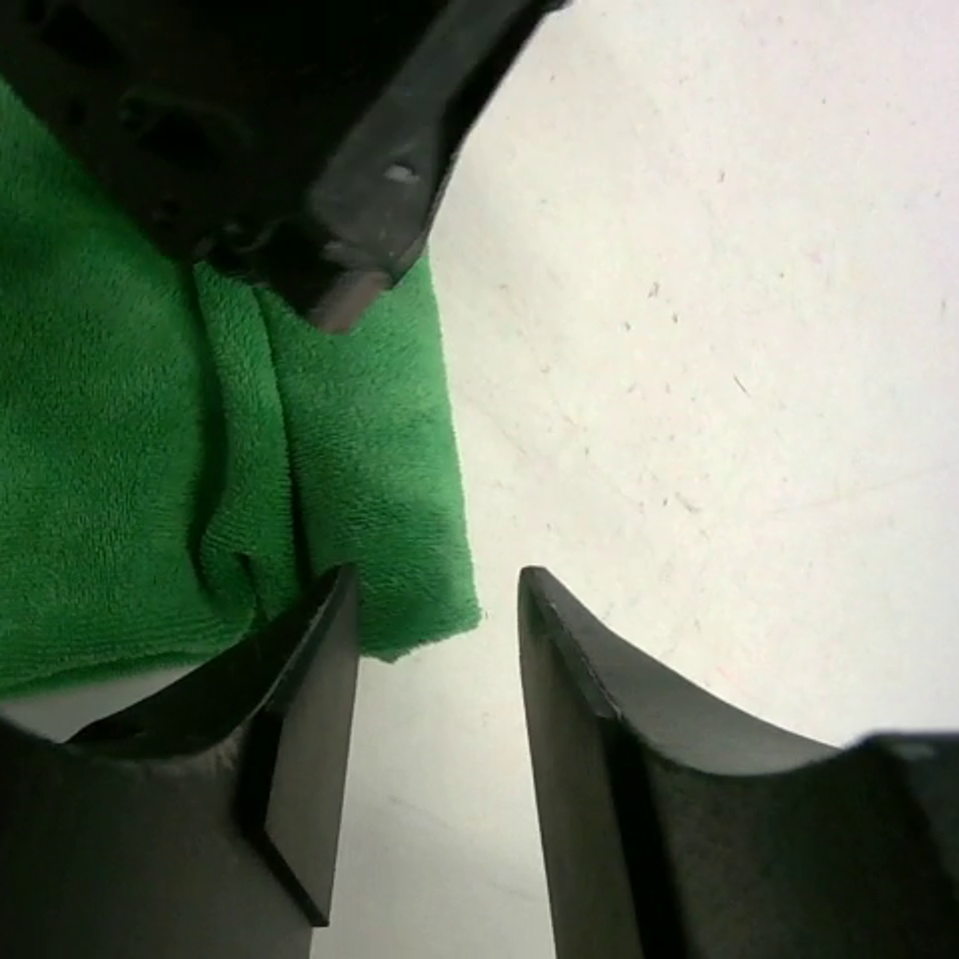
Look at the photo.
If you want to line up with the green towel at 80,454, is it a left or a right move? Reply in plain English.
I'm going with left.
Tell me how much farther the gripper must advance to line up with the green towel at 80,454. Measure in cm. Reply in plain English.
About 2.7 cm, forward only.
